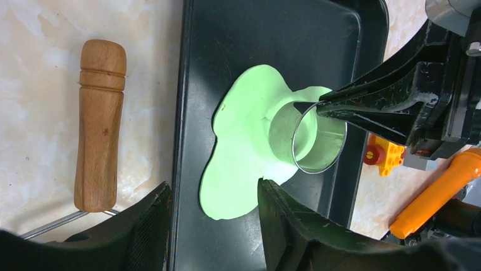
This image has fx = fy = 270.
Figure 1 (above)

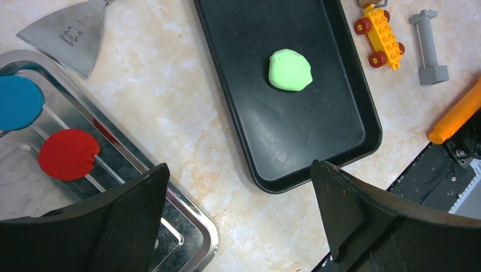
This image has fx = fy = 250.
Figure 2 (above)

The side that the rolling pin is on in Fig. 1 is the left.
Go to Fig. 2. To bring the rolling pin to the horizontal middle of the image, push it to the left.
